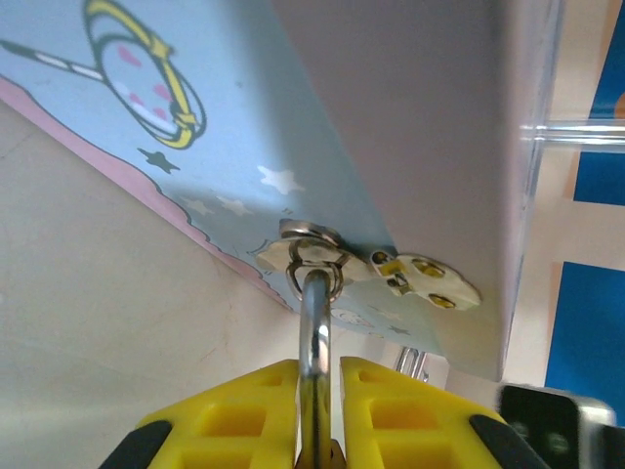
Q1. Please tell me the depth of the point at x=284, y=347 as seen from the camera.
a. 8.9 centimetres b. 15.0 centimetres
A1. b. 15.0 centimetres

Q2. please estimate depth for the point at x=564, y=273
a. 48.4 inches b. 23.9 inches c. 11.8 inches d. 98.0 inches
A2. b. 23.9 inches

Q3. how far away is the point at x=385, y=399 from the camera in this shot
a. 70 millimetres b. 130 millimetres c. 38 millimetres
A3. a. 70 millimetres

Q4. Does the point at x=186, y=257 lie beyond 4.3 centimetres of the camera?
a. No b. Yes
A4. b. Yes

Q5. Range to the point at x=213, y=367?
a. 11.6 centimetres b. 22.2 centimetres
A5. a. 11.6 centimetres

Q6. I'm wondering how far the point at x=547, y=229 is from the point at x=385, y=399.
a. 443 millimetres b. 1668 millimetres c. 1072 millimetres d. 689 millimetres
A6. d. 689 millimetres

